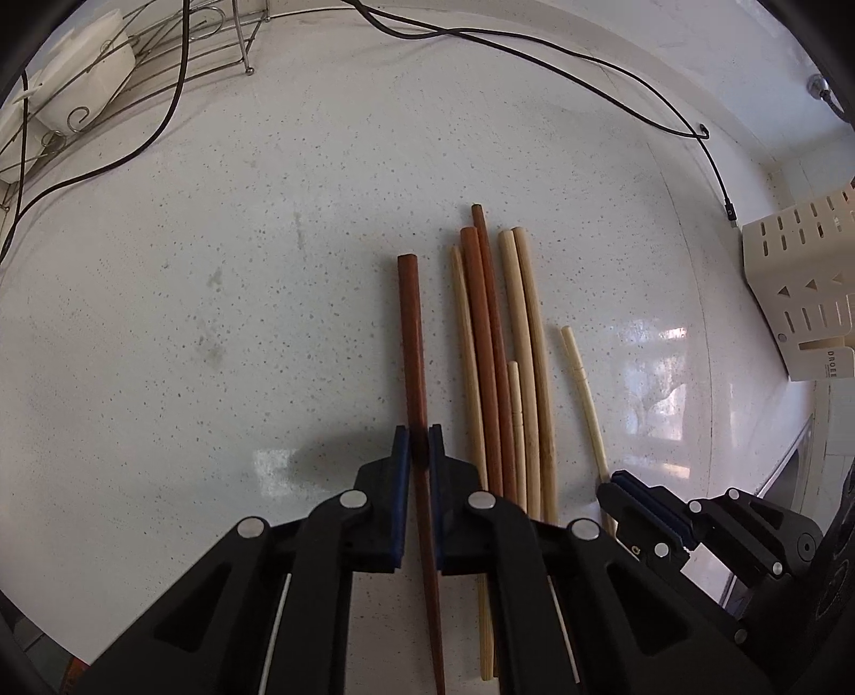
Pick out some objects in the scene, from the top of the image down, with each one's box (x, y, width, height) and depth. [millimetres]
1. light wooden chopstick: [513, 227, 45, 297], 137 mm
2. light wooden chopstick: [499, 230, 42, 289], 138 mm
3. light wooden chopstick: [561, 326, 56, 211], 145 mm
4. light wooden chopstick: [508, 361, 19, 150], 136 mm

